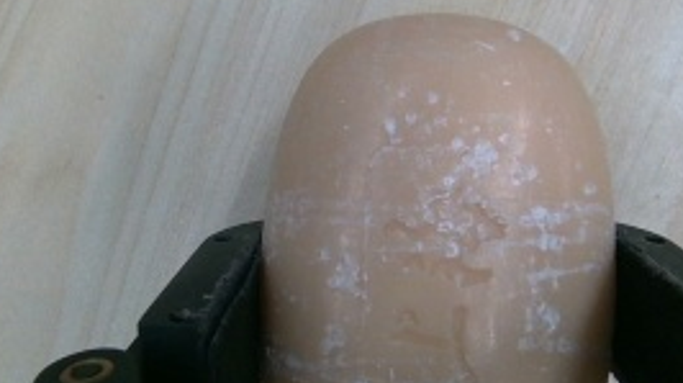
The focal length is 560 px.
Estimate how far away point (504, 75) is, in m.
0.079
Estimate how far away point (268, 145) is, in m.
0.130
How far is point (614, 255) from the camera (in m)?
0.086
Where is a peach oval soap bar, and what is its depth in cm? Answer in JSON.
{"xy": [437, 312], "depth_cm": 7.3}
